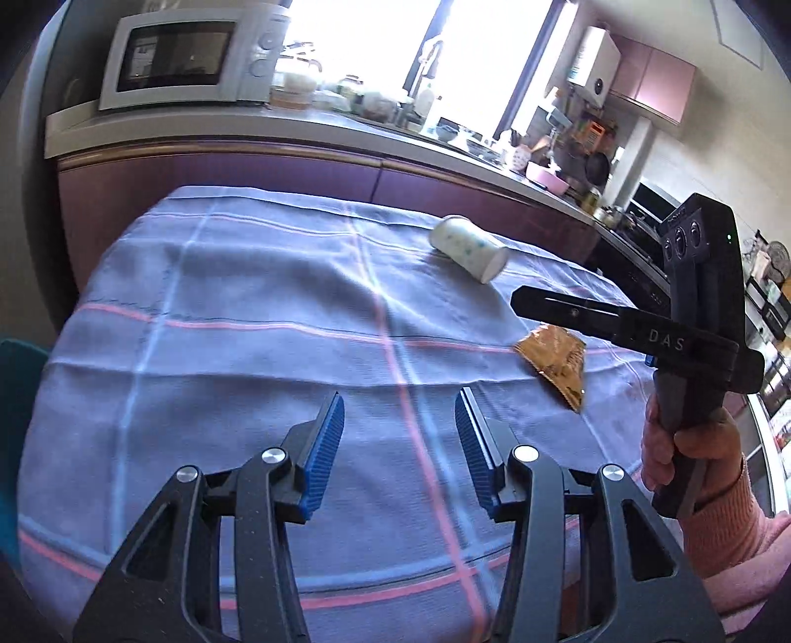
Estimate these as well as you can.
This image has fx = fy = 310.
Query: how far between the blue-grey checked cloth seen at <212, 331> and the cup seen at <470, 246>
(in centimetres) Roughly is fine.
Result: roughly 27 centimetres
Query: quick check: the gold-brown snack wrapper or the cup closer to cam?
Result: the gold-brown snack wrapper
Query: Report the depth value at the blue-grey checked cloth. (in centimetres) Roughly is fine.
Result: roughly 16 centimetres
